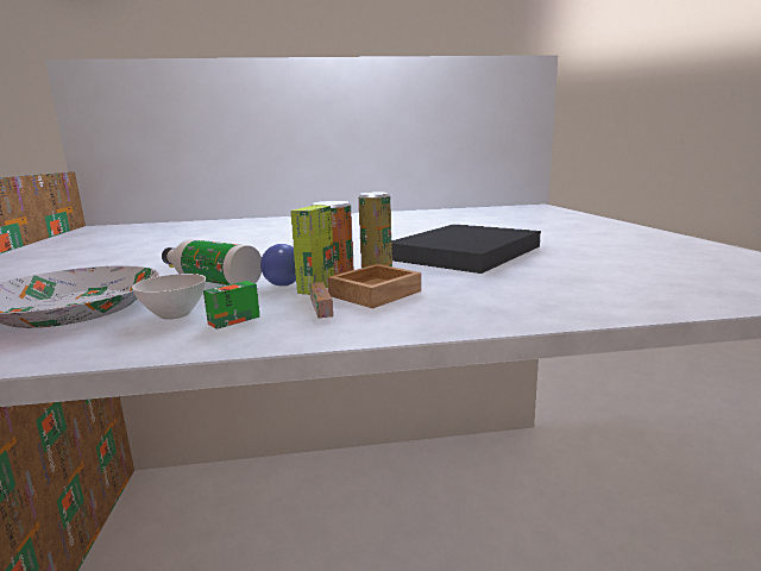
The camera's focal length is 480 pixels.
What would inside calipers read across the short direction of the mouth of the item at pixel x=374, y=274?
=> About 7 cm
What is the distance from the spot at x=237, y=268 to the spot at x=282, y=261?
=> About 7 cm
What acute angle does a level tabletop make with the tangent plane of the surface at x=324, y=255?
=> About 90 degrees
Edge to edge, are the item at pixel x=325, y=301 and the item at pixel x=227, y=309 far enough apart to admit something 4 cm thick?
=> Yes
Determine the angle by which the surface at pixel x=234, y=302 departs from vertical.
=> About 0 degrees
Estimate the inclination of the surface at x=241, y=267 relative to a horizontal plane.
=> About 90 degrees
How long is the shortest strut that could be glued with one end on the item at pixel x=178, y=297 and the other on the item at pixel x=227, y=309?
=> About 3 cm
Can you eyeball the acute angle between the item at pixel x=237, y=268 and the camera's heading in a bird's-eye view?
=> About 57 degrees
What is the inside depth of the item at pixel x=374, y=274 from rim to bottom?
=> About 2 cm
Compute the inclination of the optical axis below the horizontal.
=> About 16 degrees
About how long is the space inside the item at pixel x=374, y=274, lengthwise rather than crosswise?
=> About 8 cm
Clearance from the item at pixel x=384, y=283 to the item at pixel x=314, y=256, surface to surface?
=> About 2 cm
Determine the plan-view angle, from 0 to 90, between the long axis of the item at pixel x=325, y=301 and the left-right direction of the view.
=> About 76 degrees
